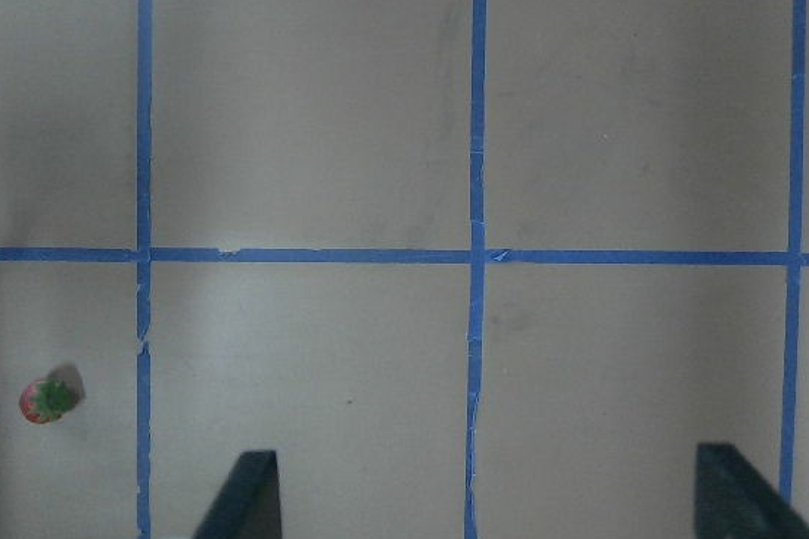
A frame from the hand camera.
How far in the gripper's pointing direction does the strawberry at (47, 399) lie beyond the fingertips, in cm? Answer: 30.6 cm
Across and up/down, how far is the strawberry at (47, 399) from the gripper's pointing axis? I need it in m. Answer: left: 0.284 m, down: 0.103 m
